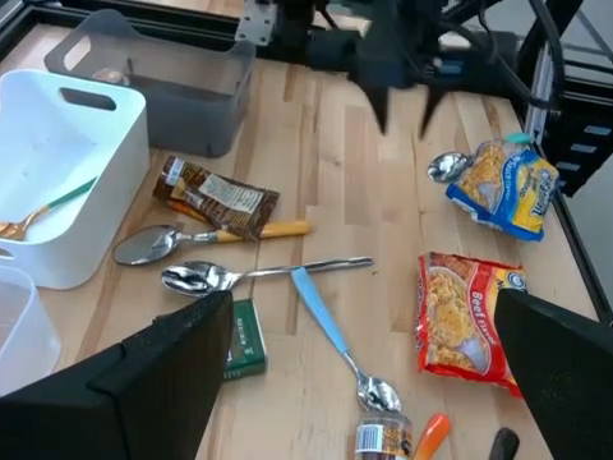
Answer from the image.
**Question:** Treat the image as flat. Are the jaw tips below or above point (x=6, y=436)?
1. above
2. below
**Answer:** 1

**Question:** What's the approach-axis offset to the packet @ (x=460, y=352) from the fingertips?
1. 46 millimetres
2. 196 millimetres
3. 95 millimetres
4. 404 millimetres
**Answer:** 2

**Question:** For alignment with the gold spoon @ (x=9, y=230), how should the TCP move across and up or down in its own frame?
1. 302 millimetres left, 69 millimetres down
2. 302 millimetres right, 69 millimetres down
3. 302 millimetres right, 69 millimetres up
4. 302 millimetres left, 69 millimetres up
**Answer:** 1

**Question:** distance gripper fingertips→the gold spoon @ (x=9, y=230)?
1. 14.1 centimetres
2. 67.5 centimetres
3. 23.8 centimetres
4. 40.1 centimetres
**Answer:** 4

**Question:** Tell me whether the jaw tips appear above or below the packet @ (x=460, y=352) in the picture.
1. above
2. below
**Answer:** 1

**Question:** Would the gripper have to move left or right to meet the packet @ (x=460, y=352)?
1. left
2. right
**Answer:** 2

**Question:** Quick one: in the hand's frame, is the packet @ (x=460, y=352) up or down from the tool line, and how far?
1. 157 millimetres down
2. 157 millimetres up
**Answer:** 1

